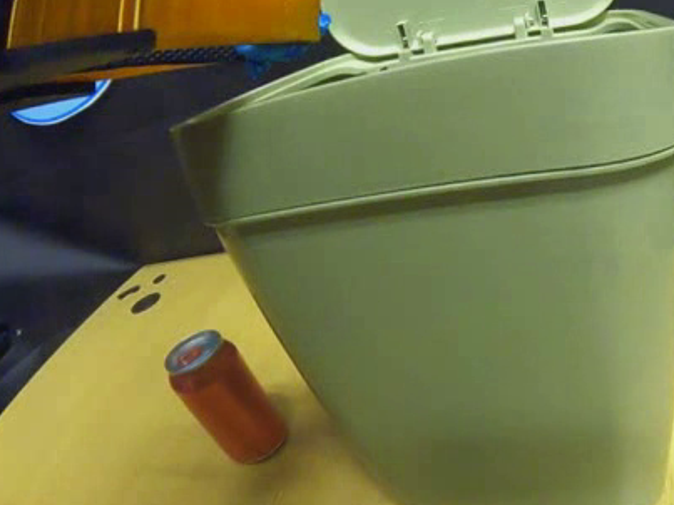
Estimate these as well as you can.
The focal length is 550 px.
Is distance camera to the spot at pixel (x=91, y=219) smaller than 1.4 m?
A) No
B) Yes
B) Yes

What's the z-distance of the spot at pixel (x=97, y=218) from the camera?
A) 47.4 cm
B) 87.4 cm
B) 87.4 cm

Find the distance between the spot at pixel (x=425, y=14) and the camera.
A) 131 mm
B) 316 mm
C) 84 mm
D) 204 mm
B) 316 mm

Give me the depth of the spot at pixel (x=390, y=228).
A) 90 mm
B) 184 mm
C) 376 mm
B) 184 mm

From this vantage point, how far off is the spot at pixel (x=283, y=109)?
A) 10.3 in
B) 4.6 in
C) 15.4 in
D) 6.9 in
D) 6.9 in

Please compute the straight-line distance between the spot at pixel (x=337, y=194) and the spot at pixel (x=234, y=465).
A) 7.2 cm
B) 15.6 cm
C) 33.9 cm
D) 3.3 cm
C) 33.9 cm

